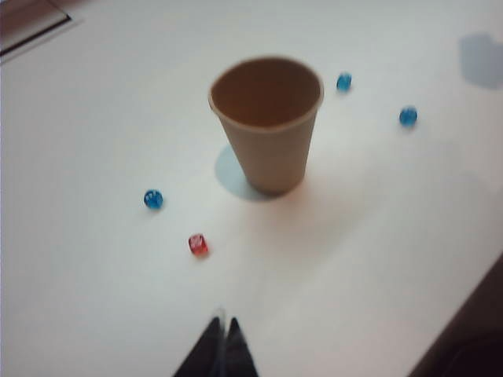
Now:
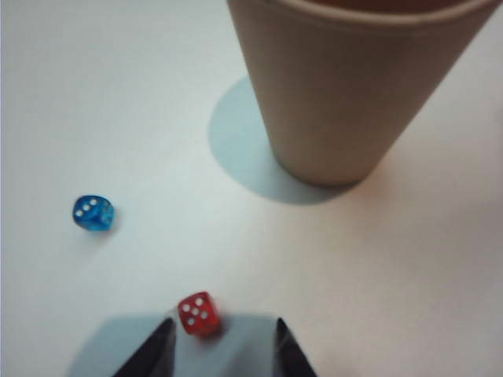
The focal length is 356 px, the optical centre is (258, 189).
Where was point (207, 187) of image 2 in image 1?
[211, 191]
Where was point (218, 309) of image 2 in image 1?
[207, 243]
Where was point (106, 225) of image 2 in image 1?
[159, 205]
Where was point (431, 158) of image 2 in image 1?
[327, 184]
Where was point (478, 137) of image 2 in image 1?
[354, 175]
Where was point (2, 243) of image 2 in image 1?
[107, 210]
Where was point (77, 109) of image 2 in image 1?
[149, 148]
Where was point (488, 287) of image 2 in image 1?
[340, 245]
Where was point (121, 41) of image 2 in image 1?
[176, 114]
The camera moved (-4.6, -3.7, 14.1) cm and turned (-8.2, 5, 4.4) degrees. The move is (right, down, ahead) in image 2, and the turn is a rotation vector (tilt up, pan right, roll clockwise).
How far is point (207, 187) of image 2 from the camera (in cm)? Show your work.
Same point in image 1: (211, 191)
Lens distortion: small
With the camera's turn undone = (211, 191) rotated by (8.2, -5, -4.4) degrees = (177, 144)
Parallax in y = 144 - 187 = -43 px
Pixels from centre = 144 - 189 = -45 px
Depth = (focal length * move down - pixels from centre * move ahead) / parallax = (356 * (-3.7) - (-45) * 14.1) / (-43) = (-1317.2 - (-634.5)) / (-43) = -682.7 / (-43) = 15.9 cm
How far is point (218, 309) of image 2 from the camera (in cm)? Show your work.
Same point in image 1: (207, 243)
Lens distortion: small
With the camera's turn undone = (207, 243) rotated by (8.2, -5, -4.4) degrees = (178, 197)
Parallax in y = 197 - 309 = -112 px
Pixels from centre = 197 - 189 = 8 px
Depth = (focal length * move down - pixels from centre * move ahead) / parallax = (356 * (-3.7) - 8 * 14.1) / (-112) = (-1317.2 - 112.8) / (-112) = -1430 / (-112) = 12.8 cm
